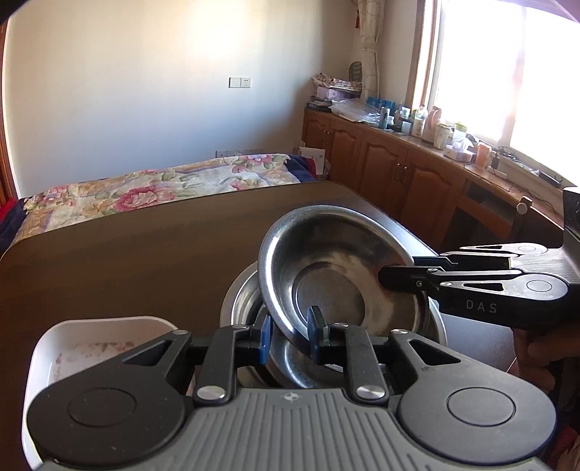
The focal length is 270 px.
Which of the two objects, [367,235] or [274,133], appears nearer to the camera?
[367,235]

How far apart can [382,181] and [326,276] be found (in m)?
1.51

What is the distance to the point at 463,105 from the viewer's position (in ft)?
4.46

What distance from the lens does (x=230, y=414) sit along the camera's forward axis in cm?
5.2

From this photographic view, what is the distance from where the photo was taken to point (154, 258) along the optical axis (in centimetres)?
30.1

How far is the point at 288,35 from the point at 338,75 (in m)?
0.60

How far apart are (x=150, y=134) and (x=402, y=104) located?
1868 mm

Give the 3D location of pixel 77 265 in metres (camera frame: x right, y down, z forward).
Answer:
(-0.280, 0.018, 0.266)

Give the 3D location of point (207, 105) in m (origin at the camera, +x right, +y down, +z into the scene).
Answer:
(-0.643, -1.096, 1.739)

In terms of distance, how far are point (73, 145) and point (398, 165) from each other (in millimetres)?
2222

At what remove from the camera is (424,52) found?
134.8cm

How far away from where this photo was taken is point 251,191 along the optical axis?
1.537 feet

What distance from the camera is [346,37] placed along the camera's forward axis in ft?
5.91

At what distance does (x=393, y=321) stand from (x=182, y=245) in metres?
0.27

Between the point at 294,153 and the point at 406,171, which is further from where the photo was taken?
the point at 294,153

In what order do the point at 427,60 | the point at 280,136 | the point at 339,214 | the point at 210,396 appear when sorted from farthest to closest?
the point at 280,136
the point at 427,60
the point at 339,214
the point at 210,396

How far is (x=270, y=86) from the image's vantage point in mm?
1860

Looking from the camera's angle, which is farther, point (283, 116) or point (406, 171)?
point (283, 116)

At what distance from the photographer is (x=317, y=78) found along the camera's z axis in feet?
6.25

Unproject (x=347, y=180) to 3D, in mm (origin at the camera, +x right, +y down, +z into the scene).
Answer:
(385, -509, 1856)

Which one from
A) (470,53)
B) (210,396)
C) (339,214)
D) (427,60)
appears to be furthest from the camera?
(427,60)

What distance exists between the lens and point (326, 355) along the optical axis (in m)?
0.10

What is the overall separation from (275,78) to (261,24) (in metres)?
0.49
